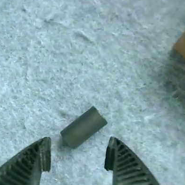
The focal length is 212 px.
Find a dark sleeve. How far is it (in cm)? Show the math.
Position in the image: (84, 126)
Edge pixels: (75, 119), (89, 137)
Apparent size = sqrt((89 - 75)**2 + (137 - 119)**2) = 23 px
Real size ~ 1.7 cm
Depth = focal length * real size / apparent size = 212 * 1.7 / 23 = 15.7 cm
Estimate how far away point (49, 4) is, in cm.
19.9
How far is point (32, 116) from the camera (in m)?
0.182
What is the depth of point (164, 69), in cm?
17.3
